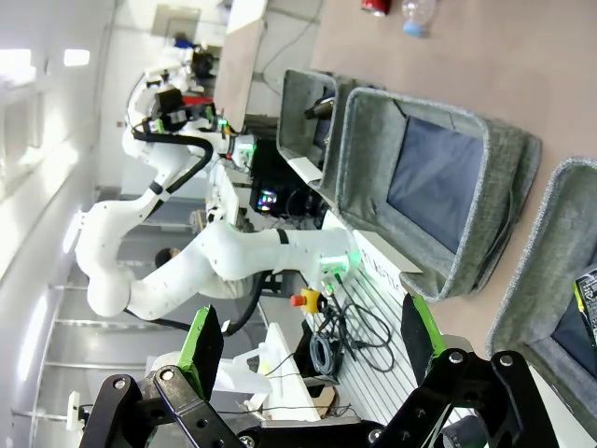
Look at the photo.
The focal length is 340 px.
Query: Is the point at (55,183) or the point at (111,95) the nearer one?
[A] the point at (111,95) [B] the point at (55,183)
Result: B
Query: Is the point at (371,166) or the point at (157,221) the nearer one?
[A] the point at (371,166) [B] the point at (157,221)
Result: A
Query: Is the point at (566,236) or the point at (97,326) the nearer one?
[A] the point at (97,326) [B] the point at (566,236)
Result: B
